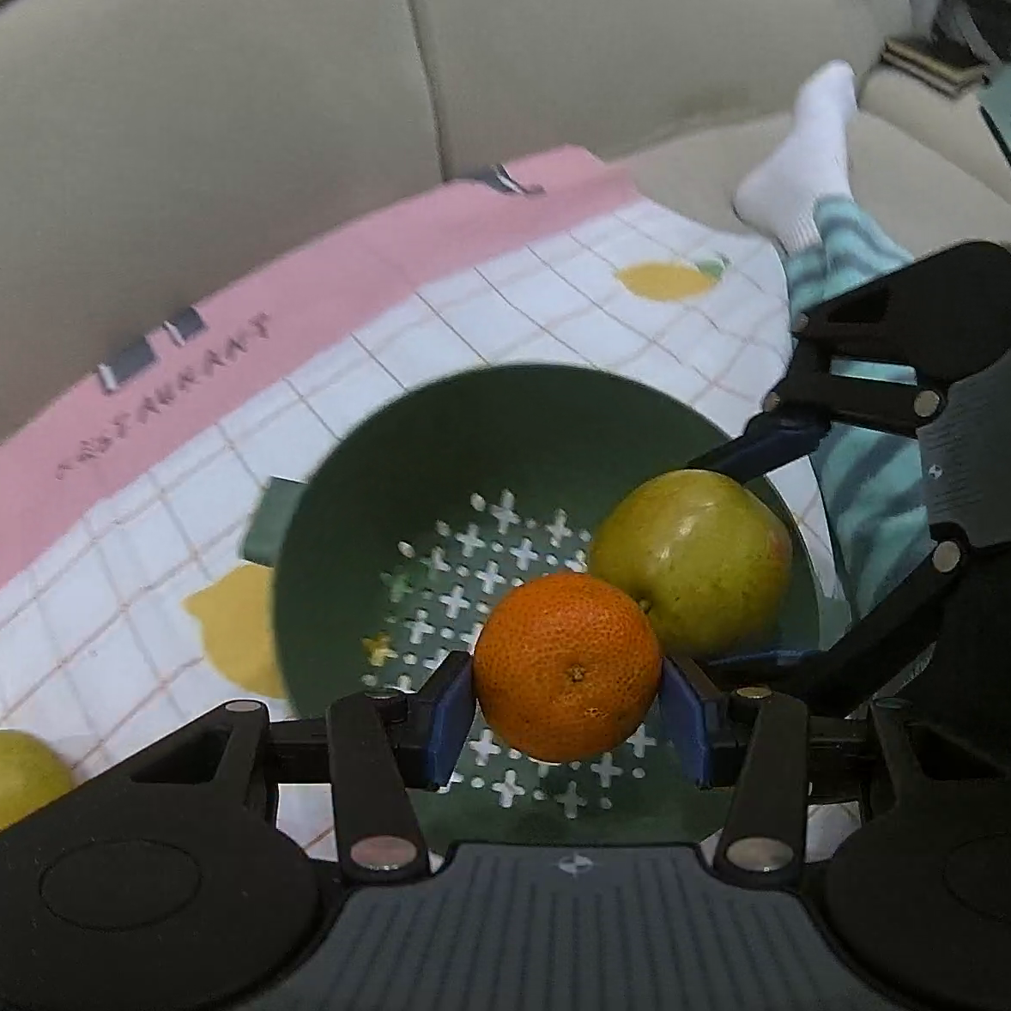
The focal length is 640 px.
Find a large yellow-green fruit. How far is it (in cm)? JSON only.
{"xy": [692, 543], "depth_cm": 17.4}
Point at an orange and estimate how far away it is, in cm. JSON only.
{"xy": [568, 656], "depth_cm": 13.2}
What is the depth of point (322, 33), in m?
0.328
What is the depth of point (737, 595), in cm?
17.3
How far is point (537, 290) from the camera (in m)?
0.399
